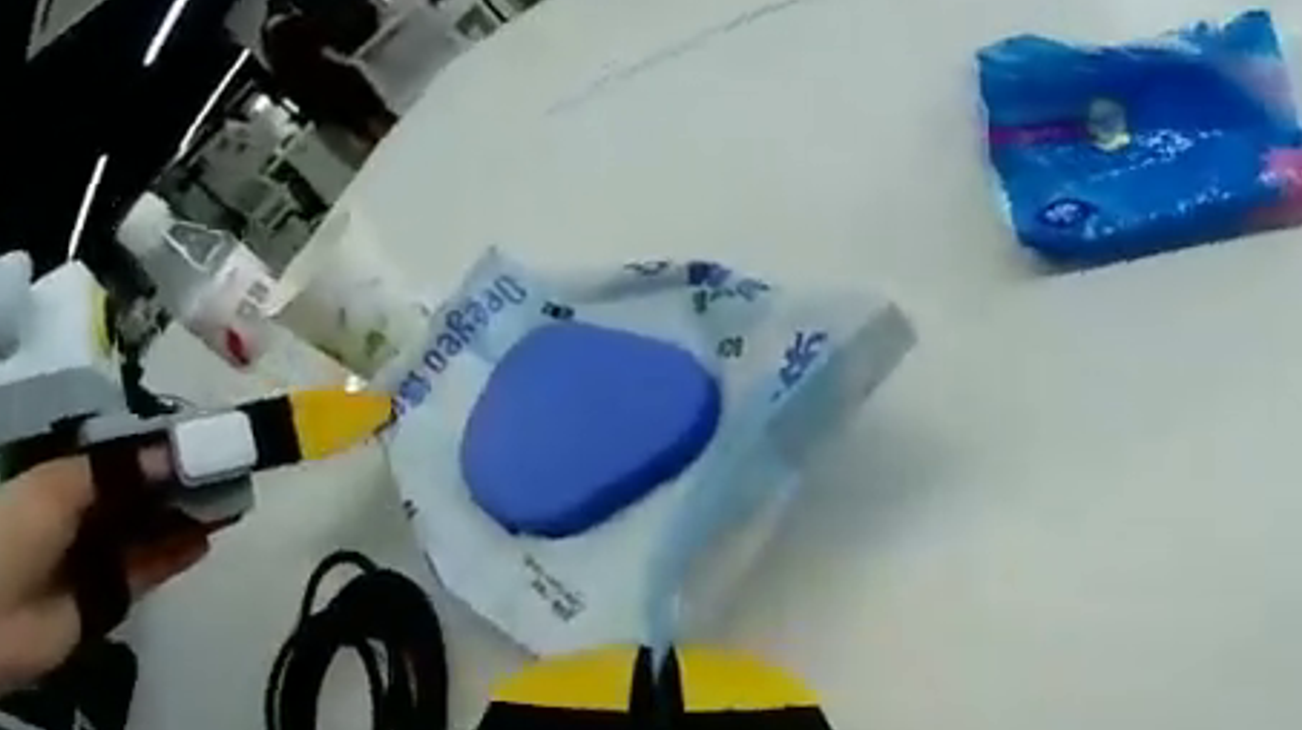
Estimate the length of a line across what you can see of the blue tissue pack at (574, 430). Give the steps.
True size ≈ 7.5 cm
Opposite edges: (490, 515), (664, 341)
Size in the image = √((664 - 490)² + (515 - 341)²) = 246 px
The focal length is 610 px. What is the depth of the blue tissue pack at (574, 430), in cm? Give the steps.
Distance = focal length × true size / size in the image = 610 × 7.5 / 246 = 18.6 cm
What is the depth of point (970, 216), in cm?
17.1
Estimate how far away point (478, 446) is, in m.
0.201
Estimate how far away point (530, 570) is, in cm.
16.2
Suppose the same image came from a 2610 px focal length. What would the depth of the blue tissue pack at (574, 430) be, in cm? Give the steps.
Distance = focal length × true size / size in the image = 2610 × 7.5 / 246 = 79.6 cm
